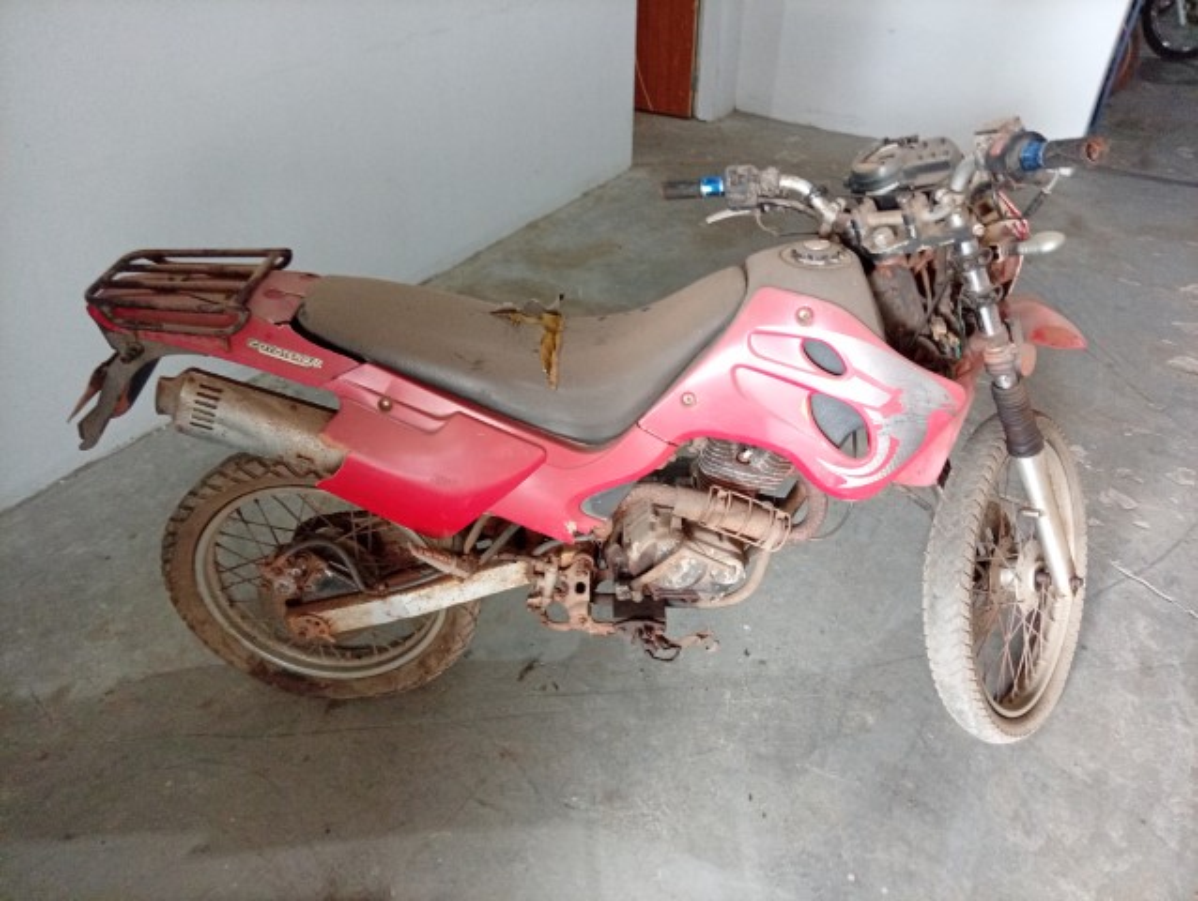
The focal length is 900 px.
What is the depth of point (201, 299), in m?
1.446
